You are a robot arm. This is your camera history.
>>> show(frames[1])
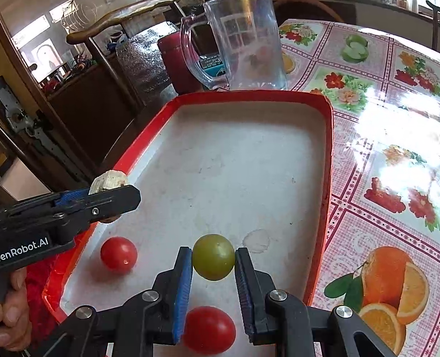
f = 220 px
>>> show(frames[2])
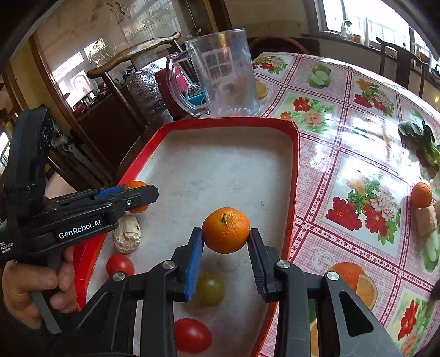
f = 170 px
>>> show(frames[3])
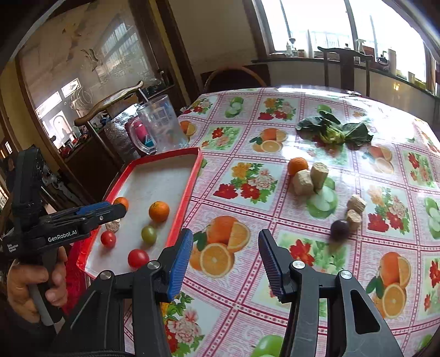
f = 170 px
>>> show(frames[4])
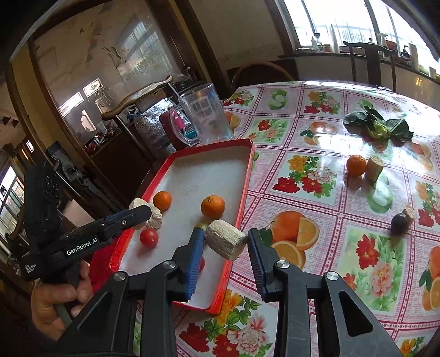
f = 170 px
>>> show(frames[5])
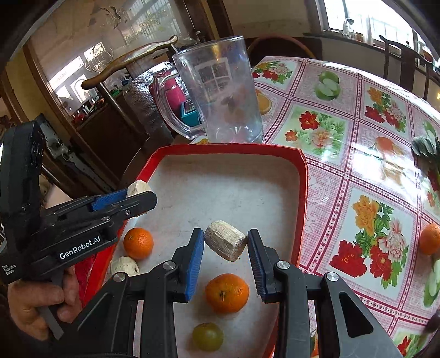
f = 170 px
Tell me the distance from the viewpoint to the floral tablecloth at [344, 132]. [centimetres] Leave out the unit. 19.6
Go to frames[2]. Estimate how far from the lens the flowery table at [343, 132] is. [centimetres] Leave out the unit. 19.6
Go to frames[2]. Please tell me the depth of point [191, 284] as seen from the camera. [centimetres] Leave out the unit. 7.4
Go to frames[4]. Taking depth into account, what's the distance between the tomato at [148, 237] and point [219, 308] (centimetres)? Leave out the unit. 15.4
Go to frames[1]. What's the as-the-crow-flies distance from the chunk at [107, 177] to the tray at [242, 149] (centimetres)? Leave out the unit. 13.5
